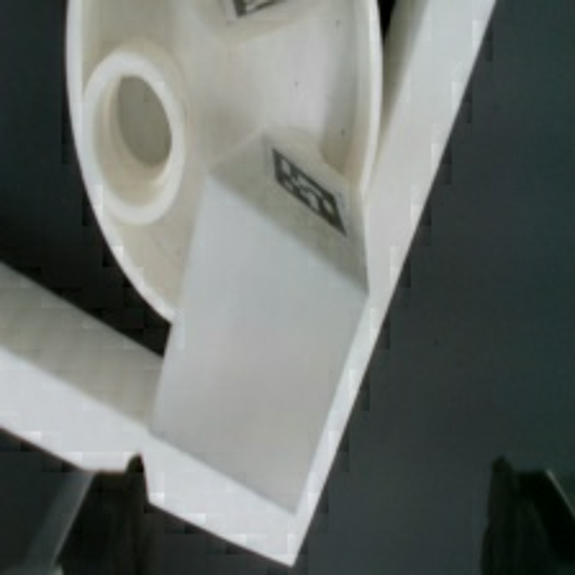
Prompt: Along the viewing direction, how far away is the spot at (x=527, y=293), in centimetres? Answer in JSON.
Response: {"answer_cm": 19.6}

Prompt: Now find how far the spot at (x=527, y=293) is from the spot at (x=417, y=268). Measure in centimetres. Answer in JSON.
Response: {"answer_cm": 5.7}

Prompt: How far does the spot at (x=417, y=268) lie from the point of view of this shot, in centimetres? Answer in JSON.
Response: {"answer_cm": 18.8}

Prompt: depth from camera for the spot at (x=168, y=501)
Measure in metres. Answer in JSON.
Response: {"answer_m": 0.170}

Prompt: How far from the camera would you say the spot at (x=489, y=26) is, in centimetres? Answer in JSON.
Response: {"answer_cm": 16.4}

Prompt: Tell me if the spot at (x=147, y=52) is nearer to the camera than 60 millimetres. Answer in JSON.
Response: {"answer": false}

